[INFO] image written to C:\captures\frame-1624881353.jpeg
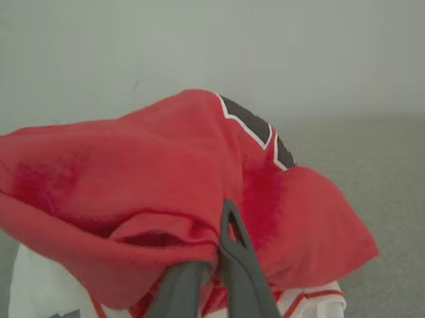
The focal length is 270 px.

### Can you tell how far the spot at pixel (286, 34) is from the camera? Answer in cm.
37.0

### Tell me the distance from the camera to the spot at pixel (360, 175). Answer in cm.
25.6

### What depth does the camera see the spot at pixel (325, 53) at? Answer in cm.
39.8

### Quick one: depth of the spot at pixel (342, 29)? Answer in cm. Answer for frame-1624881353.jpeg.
38.0

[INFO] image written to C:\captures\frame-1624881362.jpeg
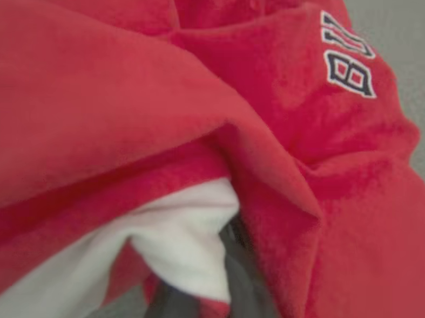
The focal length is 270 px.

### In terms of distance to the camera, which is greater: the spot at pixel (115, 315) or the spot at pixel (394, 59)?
spot at pixel (394, 59)

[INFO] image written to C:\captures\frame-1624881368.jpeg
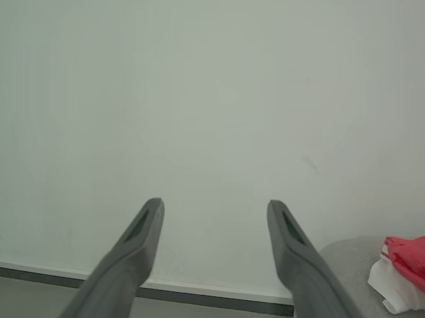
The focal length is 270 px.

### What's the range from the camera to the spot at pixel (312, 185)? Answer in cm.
56.2

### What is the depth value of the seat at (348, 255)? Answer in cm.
39.8

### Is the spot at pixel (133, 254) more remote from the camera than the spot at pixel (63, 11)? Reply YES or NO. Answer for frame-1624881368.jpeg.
NO.

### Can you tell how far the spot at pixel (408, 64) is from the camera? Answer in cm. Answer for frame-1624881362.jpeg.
17.8

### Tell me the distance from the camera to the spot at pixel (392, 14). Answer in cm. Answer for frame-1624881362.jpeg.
19.8

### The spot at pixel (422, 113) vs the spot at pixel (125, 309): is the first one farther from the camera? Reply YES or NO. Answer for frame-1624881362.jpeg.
YES.

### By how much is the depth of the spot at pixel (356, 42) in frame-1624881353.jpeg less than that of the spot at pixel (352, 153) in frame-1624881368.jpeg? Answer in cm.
13.3

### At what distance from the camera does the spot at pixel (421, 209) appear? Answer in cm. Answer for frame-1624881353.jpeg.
22.3

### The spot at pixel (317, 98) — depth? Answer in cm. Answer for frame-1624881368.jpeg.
51.7

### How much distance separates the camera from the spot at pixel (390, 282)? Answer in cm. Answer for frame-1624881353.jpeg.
16.8

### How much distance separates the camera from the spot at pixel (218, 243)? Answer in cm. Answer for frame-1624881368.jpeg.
64.5

